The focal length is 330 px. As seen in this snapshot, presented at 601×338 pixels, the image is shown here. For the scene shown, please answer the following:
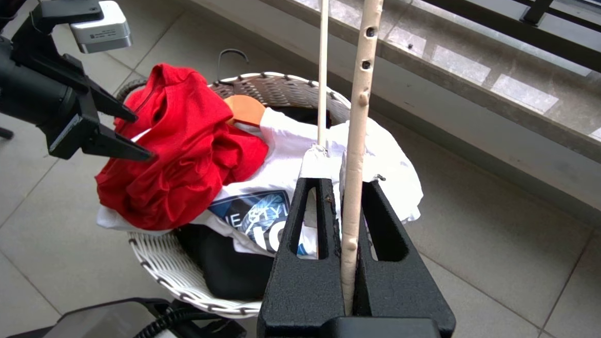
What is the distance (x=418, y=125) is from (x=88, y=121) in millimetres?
648

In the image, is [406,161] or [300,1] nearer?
[406,161]

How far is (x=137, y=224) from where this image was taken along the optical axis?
1.465 ft

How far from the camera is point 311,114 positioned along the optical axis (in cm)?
52.8

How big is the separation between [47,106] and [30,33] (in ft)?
0.19

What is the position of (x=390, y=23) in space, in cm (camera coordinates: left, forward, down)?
(-15.4, 56.4, -24.8)

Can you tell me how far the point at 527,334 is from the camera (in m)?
0.63

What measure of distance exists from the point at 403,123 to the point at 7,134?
1132 millimetres

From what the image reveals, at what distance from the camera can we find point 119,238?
0.85 meters

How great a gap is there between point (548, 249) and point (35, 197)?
1271mm

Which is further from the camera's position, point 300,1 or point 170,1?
point 170,1

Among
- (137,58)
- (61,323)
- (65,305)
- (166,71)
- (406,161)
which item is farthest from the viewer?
(137,58)

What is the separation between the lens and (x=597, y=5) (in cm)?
45.7

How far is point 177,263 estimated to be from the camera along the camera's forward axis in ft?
1.69

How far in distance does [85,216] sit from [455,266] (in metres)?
0.92

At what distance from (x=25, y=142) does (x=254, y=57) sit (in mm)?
727

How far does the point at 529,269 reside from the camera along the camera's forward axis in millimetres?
659

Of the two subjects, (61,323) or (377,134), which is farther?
(61,323)

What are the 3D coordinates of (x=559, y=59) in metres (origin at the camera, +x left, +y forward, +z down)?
(-0.389, 0.489, -0.164)

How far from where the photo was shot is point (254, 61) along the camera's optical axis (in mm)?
926

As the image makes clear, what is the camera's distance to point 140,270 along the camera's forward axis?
81.2 cm

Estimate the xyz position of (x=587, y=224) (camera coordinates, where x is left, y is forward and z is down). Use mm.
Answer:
(-583, 656, 113)

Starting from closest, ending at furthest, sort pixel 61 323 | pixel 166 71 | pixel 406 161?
pixel 406 161, pixel 166 71, pixel 61 323
